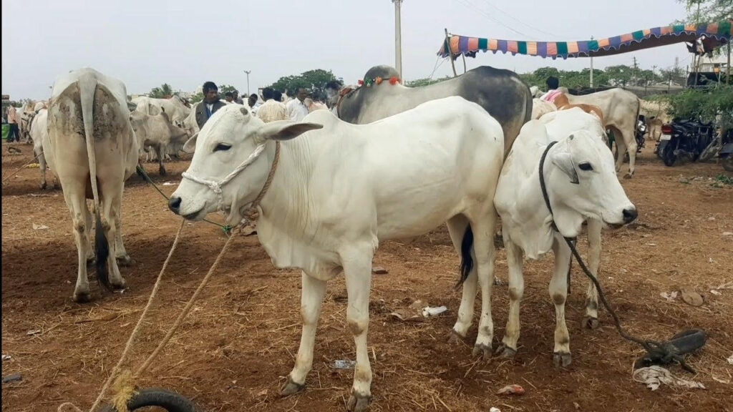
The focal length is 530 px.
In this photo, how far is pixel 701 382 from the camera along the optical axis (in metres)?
3.35

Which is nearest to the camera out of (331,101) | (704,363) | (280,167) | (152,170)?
(280,167)

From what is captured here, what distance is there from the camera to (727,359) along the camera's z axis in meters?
3.62

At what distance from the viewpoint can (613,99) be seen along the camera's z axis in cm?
1145

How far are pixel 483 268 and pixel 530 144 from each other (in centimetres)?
92

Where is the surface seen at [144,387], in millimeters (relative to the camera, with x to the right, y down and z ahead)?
(-1378, 1125, 3299)

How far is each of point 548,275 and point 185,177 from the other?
404cm

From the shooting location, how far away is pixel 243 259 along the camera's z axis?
611 centimetres

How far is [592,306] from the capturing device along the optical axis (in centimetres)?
422

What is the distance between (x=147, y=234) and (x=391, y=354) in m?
4.67

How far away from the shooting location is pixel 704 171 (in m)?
12.2

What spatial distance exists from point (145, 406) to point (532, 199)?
2.59 metres

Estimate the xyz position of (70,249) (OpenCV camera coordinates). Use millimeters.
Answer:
(-3588, 525, 6449)

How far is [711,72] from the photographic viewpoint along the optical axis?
15.9 m

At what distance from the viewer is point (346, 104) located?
6984 mm

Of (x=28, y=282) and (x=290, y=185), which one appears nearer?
(x=290, y=185)

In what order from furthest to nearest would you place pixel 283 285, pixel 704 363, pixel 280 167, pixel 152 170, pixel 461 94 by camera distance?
pixel 152 170
pixel 461 94
pixel 283 285
pixel 704 363
pixel 280 167

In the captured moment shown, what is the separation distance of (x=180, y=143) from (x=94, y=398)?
11829mm

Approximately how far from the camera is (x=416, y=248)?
6.55 meters

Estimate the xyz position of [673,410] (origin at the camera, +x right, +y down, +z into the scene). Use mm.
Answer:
(1761, 1174, 3047)

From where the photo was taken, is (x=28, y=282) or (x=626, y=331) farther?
(x=28, y=282)

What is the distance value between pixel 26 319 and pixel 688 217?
8.26m
